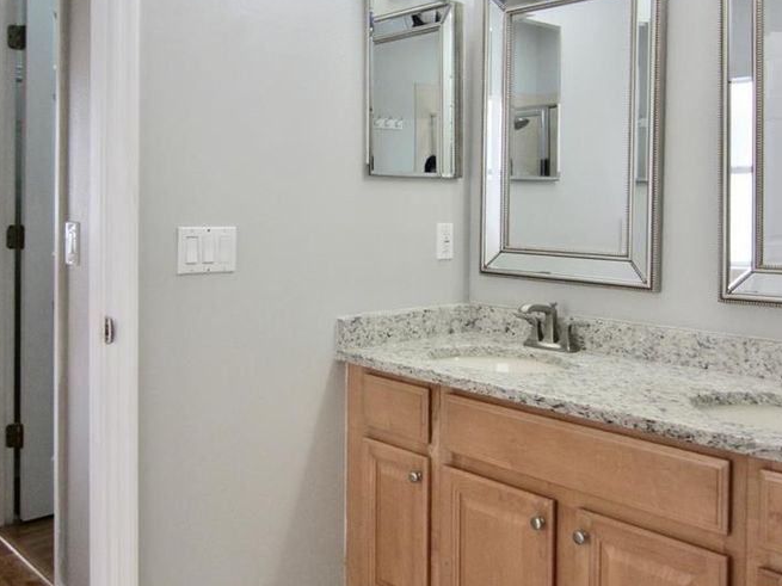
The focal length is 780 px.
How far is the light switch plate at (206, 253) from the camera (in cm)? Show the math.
Edge pixels: (177, 249), (236, 249)
Actual size: about 14.7 cm
Apparent size = 236 - 177 = 59 px
Depth = focal length * actual size / apparent size = 780 * 14.7 / 59 = 194.3 cm
